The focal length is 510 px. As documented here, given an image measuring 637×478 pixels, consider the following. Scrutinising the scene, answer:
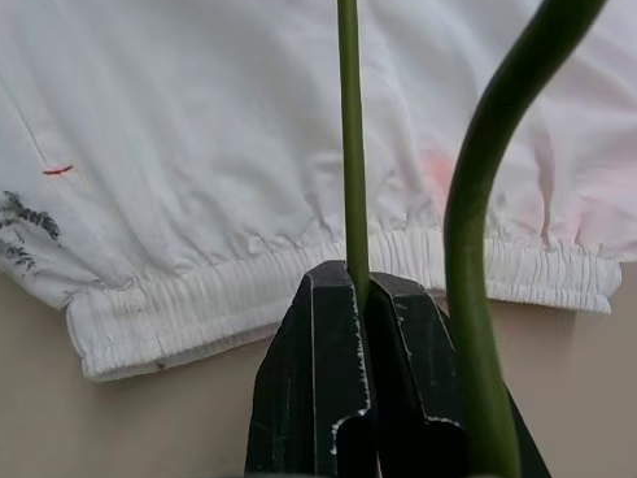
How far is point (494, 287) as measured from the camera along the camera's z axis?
0.724 ft

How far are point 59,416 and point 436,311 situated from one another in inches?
5.61

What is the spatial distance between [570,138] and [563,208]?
0.131 ft

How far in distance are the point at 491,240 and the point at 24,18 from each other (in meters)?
0.198

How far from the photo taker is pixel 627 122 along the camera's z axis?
0.874 ft

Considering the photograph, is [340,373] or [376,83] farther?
[376,83]

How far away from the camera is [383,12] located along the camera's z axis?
242 millimetres

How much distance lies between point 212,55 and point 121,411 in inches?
5.40

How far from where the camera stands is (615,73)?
27.7 centimetres

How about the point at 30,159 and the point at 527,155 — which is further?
the point at 527,155

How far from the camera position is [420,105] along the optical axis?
0.768ft

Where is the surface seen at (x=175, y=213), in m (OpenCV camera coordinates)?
(-0.049, -0.009, 0.179)

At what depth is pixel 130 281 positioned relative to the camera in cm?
16.3

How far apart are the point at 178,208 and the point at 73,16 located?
8.2 cm

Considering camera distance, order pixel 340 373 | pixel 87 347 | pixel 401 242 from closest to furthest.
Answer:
pixel 340 373
pixel 87 347
pixel 401 242

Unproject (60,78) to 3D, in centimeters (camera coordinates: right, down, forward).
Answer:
(-8.8, -5.5, 17.6)

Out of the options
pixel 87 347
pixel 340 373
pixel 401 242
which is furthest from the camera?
pixel 401 242

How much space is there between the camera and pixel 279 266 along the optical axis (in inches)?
7.44

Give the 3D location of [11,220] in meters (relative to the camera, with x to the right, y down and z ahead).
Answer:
(-0.089, -0.005, 0.148)

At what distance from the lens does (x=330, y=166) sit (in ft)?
0.678

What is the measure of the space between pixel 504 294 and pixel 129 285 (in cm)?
15.2

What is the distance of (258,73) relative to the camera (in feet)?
0.690

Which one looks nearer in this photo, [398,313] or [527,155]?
[398,313]
